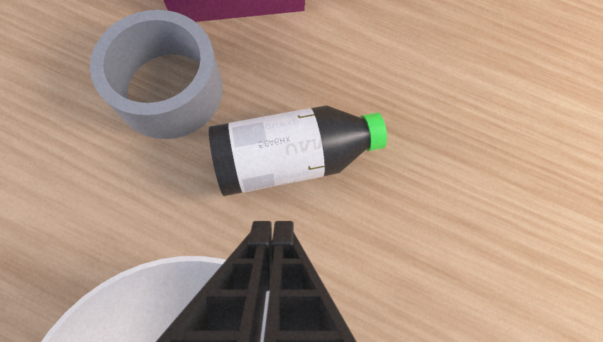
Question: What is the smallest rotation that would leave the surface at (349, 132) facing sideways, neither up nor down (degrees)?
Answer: 58

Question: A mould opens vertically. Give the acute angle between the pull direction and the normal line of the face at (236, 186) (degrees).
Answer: 70

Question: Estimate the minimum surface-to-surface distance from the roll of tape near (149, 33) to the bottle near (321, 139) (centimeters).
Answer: 2.1

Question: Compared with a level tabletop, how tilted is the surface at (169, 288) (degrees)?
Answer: 62

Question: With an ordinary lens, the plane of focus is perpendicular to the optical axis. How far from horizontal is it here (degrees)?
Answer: 18

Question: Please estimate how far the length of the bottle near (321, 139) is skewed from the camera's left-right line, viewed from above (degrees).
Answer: 12

